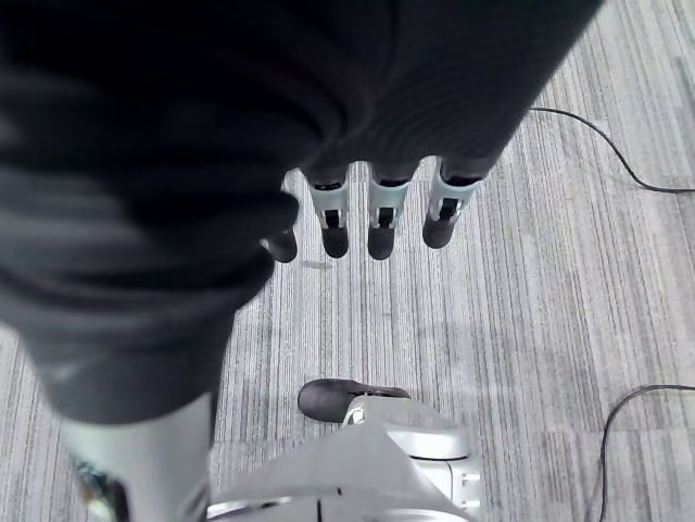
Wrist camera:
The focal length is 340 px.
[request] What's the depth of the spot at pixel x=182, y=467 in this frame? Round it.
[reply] About 10 cm from the camera.
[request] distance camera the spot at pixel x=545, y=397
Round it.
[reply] The spot at pixel x=545, y=397 sits about 58 cm away.
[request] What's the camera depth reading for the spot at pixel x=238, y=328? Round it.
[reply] The camera is 59 cm from the spot at pixel x=238, y=328.
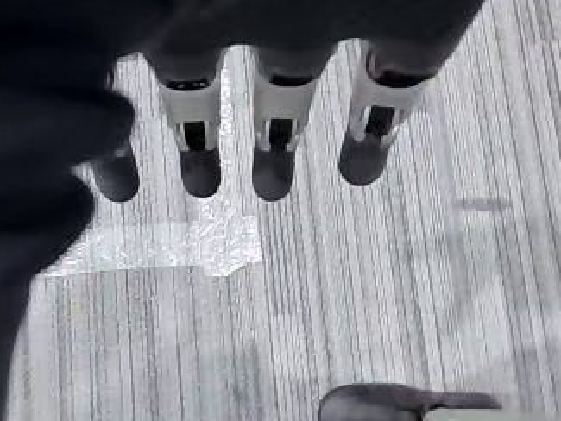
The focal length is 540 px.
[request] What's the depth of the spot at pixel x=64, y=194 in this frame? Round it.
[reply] About 7 cm from the camera.
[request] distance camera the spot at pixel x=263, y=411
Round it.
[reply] The spot at pixel x=263, y=411 sits about 61 cm away.
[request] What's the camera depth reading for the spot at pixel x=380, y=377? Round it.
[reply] The camera is 60 cm from the spot at pixel x=380, y=377.
